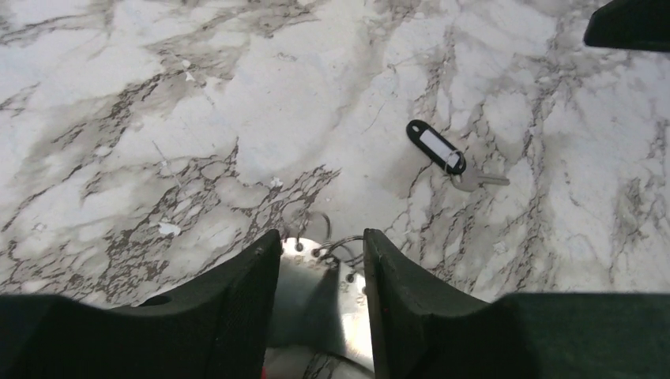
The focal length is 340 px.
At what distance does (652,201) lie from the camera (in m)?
0.31

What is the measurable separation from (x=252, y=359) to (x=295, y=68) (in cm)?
17.0

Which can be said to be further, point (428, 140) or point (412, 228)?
point (428, 140)

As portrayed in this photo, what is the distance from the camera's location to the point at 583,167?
0.29 meters

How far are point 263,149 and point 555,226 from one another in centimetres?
21.3

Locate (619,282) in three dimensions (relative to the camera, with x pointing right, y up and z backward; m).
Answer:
(0.206, -0.065, -0.248)

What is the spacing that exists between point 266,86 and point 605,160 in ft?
1.01

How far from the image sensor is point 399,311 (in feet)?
0.27

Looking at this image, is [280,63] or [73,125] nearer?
[73,125]

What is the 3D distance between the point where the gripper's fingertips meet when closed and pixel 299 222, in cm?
2.9

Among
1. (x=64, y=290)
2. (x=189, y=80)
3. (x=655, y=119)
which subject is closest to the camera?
(x=64, y=290)

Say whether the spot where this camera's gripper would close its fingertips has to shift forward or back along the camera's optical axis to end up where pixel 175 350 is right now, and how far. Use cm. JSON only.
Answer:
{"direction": "back", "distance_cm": 9.3}

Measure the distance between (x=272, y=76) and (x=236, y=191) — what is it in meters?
0.08

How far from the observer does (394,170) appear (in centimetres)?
21.2

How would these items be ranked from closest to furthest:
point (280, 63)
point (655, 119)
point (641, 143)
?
point (280, 63), point (641, 143), point (655, 119)

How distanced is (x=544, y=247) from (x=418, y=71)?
155 mm

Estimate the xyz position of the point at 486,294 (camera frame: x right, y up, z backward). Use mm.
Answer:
(87, -59, -201)

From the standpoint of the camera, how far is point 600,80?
370mm

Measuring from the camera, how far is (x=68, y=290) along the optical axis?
0.13 m

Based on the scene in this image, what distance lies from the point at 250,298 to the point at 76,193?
0.10 meters

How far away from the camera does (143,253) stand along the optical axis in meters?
0.14

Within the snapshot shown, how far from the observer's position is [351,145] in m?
0.21

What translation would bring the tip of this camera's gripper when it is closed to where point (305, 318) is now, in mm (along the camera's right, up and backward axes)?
(-8, -39, -8)

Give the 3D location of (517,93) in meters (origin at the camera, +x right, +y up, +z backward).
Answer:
(0.158, 0.088, -0.298)

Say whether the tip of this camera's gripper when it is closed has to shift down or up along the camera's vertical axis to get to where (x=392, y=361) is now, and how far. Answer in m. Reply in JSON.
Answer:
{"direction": "down", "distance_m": 0.027}

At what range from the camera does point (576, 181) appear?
0.28m

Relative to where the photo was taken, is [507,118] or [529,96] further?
[529,96]
